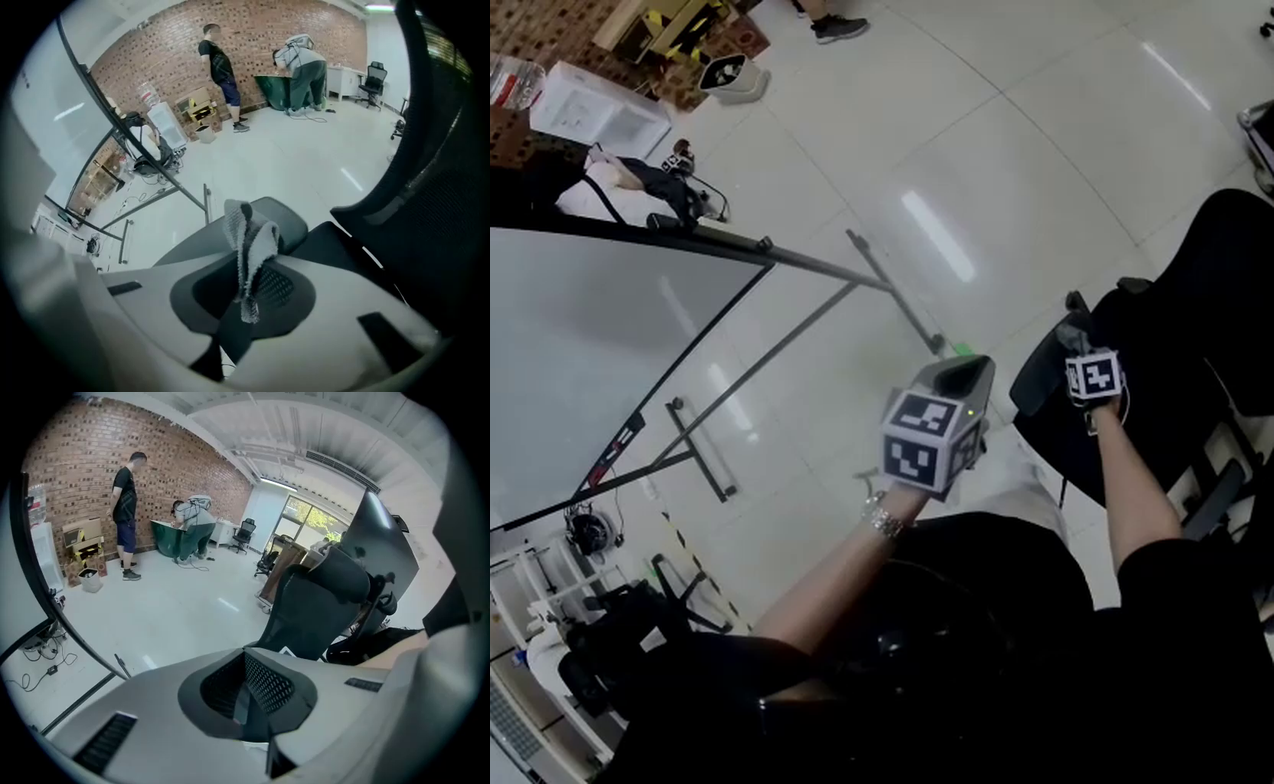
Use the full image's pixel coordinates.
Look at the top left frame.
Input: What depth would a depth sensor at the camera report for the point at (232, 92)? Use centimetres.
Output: Approximately 126.8 cm.
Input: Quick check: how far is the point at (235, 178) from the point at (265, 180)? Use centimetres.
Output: Close to 29.1 cm.
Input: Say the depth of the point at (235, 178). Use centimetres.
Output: Close to 110.1 cm.
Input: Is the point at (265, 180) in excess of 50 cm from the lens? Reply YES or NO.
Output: YES
